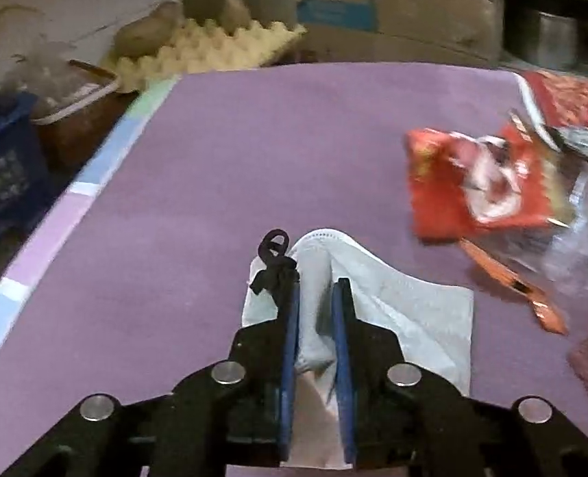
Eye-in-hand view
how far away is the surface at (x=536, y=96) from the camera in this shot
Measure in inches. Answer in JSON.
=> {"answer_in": 12.5}
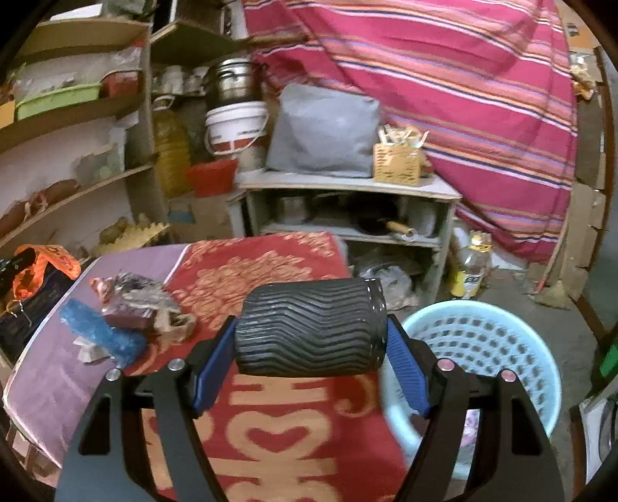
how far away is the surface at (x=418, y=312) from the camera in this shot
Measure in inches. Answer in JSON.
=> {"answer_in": 10.9}
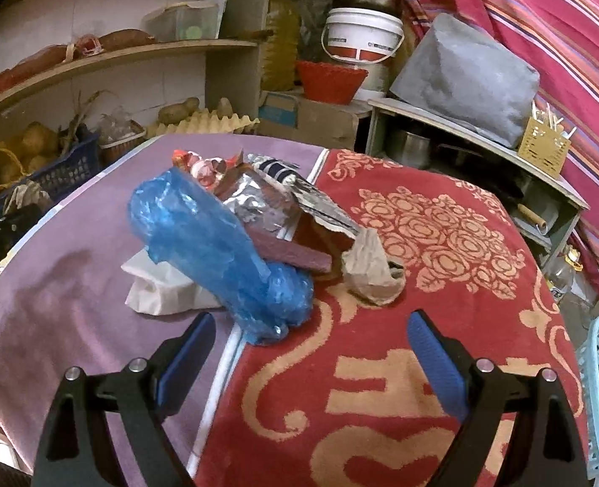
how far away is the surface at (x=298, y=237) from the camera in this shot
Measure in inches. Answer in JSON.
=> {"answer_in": 9.9}
